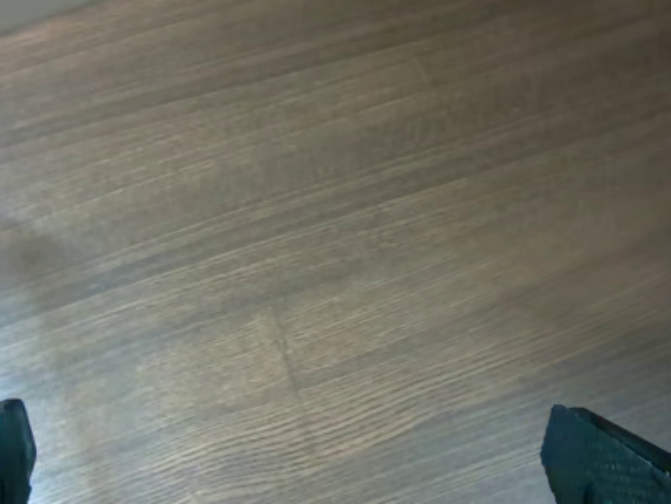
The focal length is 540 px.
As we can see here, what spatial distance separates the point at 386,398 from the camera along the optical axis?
0.33m

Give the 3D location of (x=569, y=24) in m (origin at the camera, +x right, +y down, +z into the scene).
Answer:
(0.182, -0.179, 0.424)

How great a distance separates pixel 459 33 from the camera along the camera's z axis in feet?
1.37

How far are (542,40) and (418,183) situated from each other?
15.9 cm

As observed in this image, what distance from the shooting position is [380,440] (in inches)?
12.85

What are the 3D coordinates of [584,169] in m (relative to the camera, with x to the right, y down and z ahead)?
(0.174, -0.058, 0.385)

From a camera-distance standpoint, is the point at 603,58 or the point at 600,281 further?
the point at 603,58

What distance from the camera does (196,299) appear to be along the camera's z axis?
34.8 centimetres

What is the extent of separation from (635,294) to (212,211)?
0.28m

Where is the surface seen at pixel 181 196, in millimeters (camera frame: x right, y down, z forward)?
(-108, -39, 370)

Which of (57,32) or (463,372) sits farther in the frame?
(57,32)

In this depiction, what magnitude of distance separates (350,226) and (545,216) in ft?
0.44

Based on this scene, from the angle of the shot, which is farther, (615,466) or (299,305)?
(299,305)

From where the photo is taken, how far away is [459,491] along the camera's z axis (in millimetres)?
320

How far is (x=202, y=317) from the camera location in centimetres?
34.5

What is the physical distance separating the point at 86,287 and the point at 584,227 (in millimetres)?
335

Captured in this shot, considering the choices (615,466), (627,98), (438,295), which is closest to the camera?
(615,466)

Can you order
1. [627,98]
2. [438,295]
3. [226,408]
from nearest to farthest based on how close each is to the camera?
[226,408], [438,295], [627,98]

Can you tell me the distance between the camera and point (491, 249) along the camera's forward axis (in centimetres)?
36.5

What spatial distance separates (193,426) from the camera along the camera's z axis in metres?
0.33

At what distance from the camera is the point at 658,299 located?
358 mm

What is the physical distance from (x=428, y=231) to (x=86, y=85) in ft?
0.91

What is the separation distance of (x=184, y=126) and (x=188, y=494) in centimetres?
24.6
